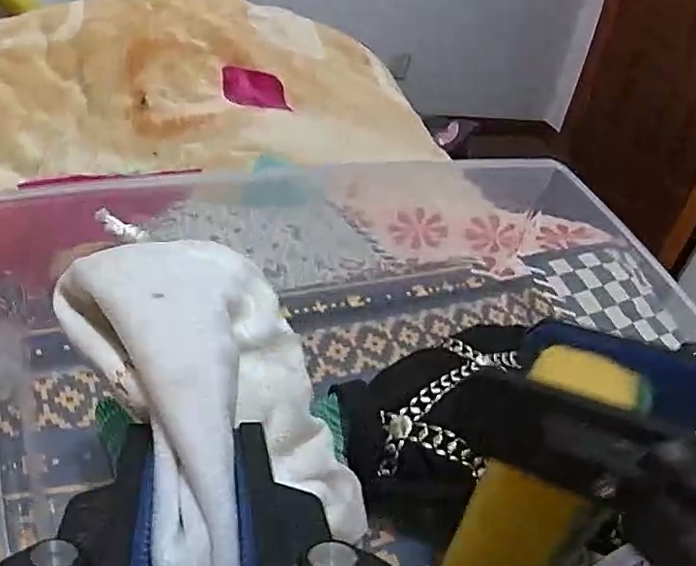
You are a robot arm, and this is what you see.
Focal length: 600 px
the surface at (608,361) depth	0.133 m
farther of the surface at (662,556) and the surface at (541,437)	The surface at (541,437)
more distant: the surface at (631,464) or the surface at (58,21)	The surface at (58,21)
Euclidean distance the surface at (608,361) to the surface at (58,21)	0.727 m
